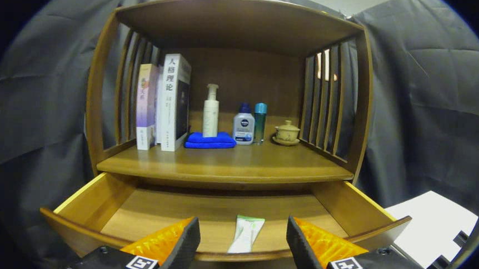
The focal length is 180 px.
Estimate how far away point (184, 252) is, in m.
0.091
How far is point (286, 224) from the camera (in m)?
0.326
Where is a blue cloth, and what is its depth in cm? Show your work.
Pixel: (220, 142)
Opposite edges: (186, 140), (234, 140)
Span in pixels = 234 - 186 = 48 px
Physical span ~ 12.8 cm
Distance from the camera = focal length * physical span / span in pixels = 180 * 12.8 / 48 = 48.0 cm
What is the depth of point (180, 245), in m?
0.088
